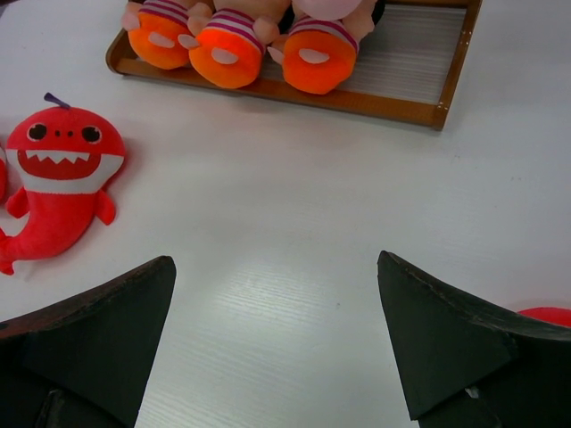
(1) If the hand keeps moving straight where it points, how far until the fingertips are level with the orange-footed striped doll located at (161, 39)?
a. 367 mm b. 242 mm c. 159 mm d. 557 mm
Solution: a. 367 mm
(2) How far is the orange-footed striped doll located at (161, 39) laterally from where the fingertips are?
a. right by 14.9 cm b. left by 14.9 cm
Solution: b. left by 14.9 cm
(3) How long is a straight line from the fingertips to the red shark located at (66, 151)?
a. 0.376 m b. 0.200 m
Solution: a. 0.376 m
